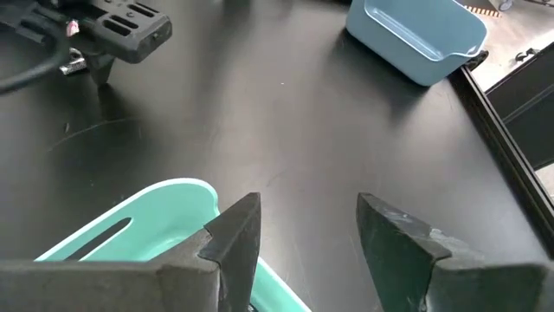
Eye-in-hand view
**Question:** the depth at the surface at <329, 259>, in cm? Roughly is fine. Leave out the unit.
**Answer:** 28

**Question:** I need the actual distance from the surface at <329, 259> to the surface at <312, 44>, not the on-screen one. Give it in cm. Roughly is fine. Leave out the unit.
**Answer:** 31

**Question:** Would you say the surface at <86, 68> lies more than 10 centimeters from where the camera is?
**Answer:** Yep.

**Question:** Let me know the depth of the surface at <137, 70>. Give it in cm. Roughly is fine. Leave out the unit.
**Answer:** 32

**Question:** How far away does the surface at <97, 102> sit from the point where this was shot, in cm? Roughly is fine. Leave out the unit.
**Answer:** 29

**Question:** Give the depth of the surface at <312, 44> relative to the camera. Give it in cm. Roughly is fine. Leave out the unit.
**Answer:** 43

